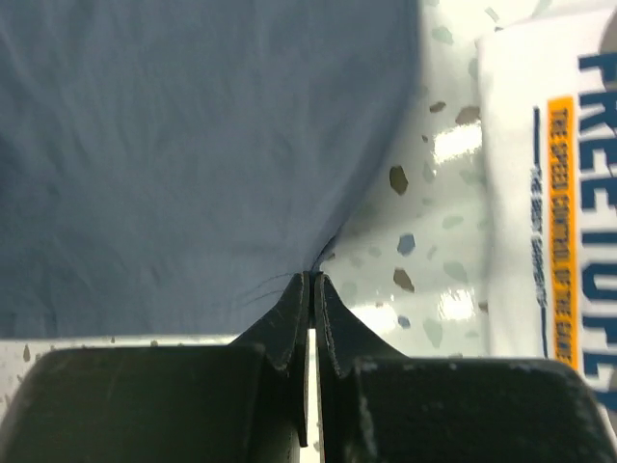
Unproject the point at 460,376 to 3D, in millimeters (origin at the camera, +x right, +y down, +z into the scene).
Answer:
(12, 12, 32)

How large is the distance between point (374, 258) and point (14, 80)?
412 millimetres

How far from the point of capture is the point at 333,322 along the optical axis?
94mm

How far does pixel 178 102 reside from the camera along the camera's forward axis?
321 millimetres

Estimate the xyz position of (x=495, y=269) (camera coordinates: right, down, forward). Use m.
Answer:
(0.104, 0.019, 0.219)

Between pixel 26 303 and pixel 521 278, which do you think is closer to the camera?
pixel 521 278

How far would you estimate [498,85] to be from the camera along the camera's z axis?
205 millimetres

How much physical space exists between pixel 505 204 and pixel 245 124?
19.7cm

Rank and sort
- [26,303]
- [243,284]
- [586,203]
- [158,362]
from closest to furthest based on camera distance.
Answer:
[158,362]
[586,203]
[243,284]
[26,303]

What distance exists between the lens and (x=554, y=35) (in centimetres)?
19.1

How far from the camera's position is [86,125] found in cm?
37.1

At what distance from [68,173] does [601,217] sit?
0.45m

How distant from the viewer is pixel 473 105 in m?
0.24

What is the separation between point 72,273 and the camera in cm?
40.3

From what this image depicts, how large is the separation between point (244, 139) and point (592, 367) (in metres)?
0.27

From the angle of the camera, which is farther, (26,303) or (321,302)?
(26,303)

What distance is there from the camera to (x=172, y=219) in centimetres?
34.5

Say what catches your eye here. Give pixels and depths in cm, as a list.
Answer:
- cloth (193, 146): 32.2 cm
